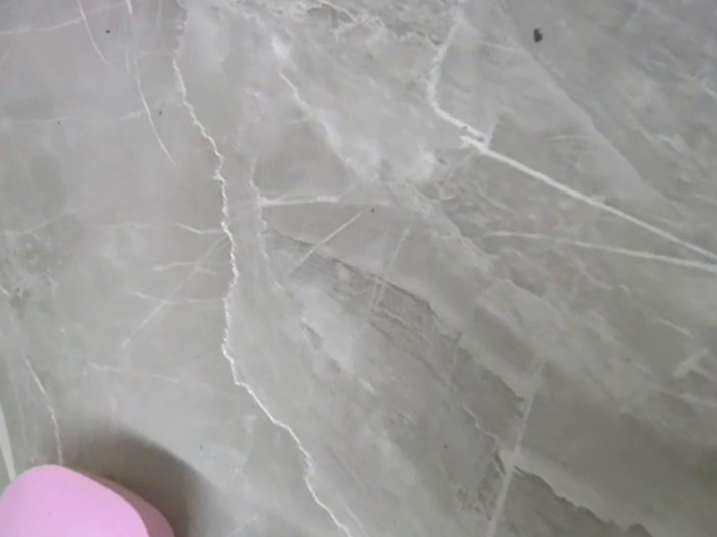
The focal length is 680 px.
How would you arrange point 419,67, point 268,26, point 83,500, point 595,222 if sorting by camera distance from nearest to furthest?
point 83,500 < point 595,222 < point 419,67 < point 268,26

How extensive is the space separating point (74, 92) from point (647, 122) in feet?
0.701

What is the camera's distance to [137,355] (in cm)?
23.2

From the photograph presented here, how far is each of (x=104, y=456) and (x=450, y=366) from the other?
119mm

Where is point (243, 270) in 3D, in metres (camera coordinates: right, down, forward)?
(-0.040, 0.001, 0.234)

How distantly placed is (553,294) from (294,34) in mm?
132

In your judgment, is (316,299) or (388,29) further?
(388,29)

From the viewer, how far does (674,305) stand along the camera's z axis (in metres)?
0.202

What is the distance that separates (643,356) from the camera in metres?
0.199

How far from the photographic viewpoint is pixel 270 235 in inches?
9.31

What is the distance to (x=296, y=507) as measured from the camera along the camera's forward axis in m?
0.204

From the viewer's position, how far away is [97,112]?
0.272 meters

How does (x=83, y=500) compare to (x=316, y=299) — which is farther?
(x=316, y=299)

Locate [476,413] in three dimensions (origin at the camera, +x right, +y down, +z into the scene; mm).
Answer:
(33, 40, 202)

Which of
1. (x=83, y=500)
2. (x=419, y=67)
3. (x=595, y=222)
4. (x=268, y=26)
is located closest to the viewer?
(x=83, y=500)

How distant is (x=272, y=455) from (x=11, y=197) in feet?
0.499

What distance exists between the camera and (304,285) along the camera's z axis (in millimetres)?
227

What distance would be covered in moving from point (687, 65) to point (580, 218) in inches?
2.19

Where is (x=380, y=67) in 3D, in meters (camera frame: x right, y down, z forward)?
(0.006, -0.065, 0.249)

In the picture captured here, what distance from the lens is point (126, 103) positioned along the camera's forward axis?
270 mm

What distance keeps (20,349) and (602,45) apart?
0.736ft

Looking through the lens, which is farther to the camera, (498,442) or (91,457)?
(91,457)

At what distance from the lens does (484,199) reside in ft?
0.738
